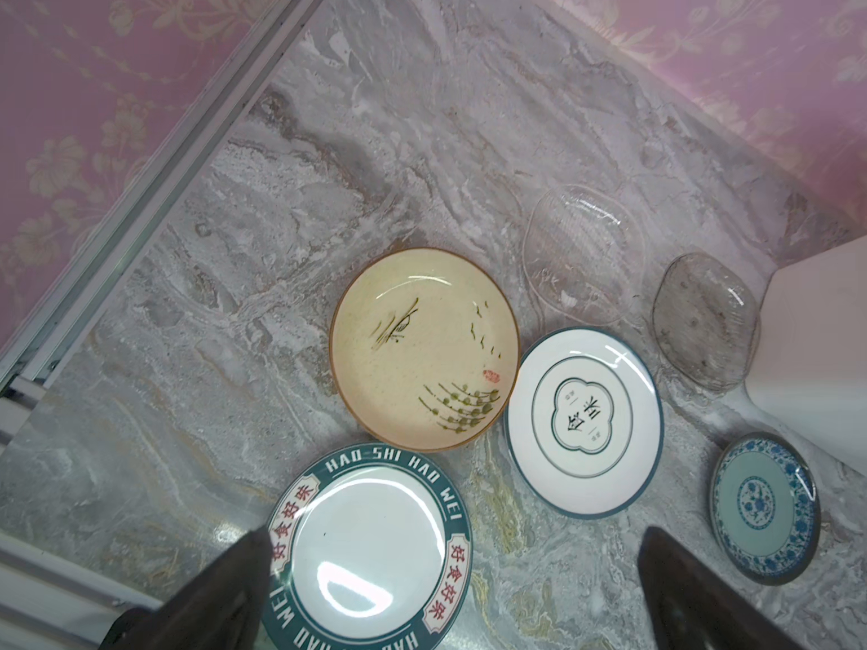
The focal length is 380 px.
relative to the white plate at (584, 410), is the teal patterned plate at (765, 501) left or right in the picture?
right
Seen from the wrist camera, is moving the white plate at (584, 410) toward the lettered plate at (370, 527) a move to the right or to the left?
left
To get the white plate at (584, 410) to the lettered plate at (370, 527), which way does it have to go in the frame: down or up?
down
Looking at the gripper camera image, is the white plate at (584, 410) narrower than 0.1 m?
Nope
